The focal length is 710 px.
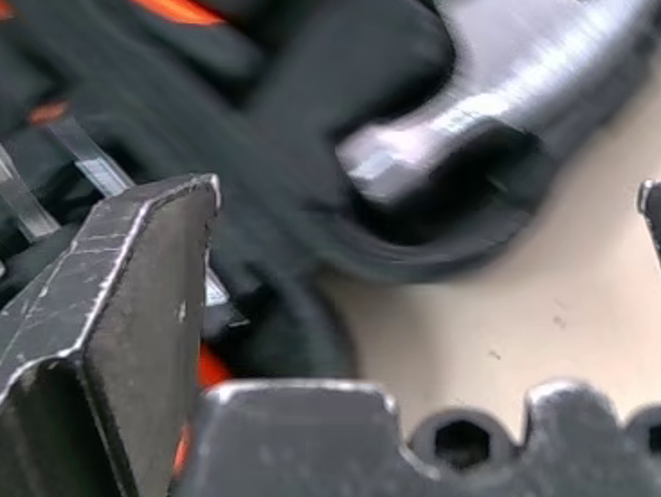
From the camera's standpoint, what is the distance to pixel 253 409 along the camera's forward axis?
5.4 cm

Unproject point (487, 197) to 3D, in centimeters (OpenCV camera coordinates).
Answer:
(3.5, -1.2, 15.7)

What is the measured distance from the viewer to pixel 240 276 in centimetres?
17.4

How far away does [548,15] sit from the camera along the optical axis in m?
0.151

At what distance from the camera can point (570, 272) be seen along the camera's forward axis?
0.165 meters

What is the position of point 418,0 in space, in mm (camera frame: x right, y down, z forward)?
(21, -60, 167)

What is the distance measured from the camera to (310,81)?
0.579 feet

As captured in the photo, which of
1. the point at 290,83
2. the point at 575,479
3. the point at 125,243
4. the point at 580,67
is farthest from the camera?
the point at 290,83

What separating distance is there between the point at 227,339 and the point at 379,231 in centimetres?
4.6

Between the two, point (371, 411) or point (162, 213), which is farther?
point (162, 213)

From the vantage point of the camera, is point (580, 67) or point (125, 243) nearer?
point (125, 243)

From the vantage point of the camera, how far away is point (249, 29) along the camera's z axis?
18.7 centimetres

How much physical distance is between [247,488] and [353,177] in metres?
0.121

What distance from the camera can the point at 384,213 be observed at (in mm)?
162

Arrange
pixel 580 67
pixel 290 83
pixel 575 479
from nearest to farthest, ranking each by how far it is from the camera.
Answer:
pixel 575 479 → pixel 580 67 → pixel 290 83

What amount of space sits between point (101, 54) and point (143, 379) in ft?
0.500

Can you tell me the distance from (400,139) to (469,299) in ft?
0.141

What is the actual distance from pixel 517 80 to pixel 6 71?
0.149m

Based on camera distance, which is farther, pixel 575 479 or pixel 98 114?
pixel 98 114

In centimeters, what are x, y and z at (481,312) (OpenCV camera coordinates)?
(3.6, 1.5, 17.1)

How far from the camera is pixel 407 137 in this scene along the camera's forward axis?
160 mm

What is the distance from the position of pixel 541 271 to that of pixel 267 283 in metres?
0.065

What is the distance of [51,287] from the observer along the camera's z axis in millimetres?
68
